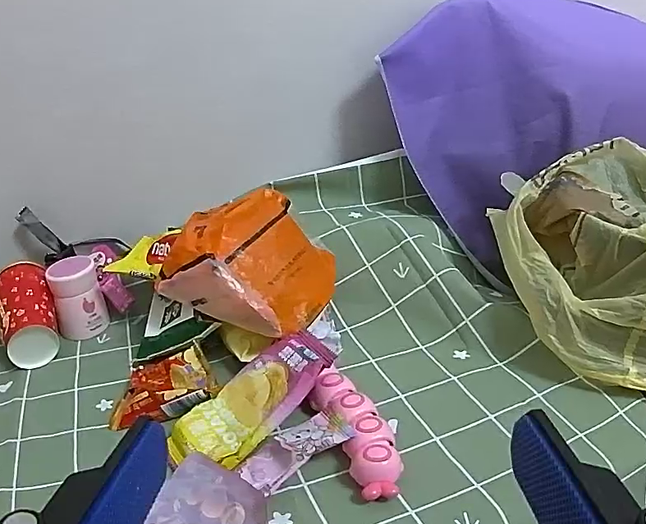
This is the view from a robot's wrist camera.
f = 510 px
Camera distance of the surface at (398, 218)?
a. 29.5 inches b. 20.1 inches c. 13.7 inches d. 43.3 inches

b

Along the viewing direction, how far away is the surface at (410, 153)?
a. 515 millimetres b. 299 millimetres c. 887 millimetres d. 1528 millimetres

a

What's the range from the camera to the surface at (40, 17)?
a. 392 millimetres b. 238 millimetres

a

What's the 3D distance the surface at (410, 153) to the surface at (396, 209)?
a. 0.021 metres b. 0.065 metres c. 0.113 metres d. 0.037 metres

b

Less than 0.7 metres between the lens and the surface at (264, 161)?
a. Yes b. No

a

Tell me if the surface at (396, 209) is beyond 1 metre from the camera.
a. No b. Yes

a

